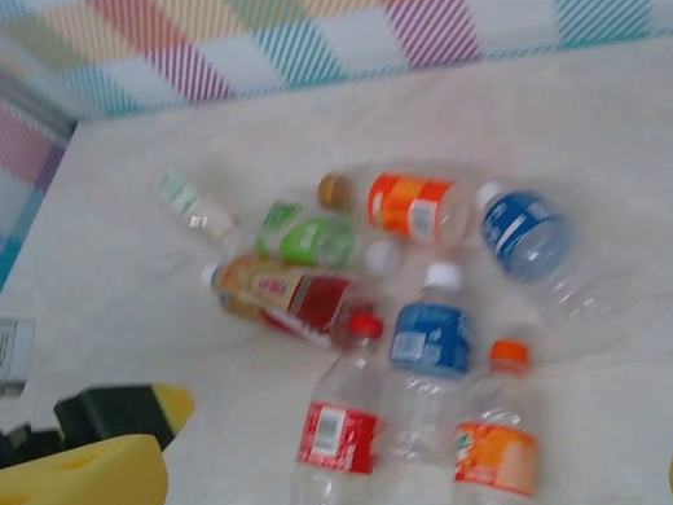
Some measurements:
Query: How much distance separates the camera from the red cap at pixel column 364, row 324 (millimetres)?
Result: Estimated at 431 mm.
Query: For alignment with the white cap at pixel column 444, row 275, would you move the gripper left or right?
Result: right
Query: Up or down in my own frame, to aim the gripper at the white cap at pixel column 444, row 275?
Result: Shift down.
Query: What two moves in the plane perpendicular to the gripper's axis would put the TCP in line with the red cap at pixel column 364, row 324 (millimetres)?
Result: Go 40 mm left and 161 mm down.
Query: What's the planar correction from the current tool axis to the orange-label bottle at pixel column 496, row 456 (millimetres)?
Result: Go 58 mm right and 197 mm down.
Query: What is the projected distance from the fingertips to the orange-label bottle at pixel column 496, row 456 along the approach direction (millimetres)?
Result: 187 mm from the fingertips.
